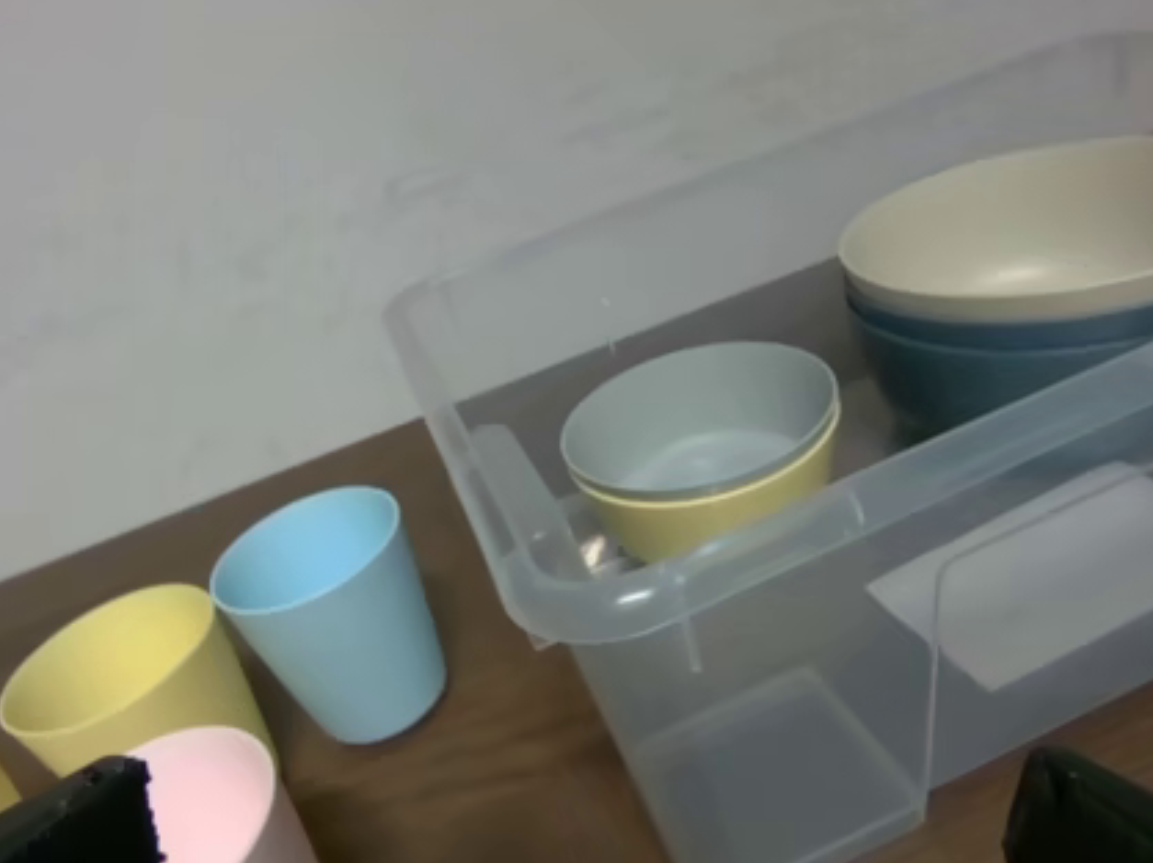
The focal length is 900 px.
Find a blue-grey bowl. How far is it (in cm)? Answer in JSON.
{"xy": [1027, 329], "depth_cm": 32.1}
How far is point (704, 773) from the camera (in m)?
0.223
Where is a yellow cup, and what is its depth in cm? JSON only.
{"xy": [95, 674], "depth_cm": 34.2}
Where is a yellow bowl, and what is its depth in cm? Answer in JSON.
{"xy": [657, 530], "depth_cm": 35.8}
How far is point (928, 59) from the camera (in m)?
0.604
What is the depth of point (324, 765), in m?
0.362
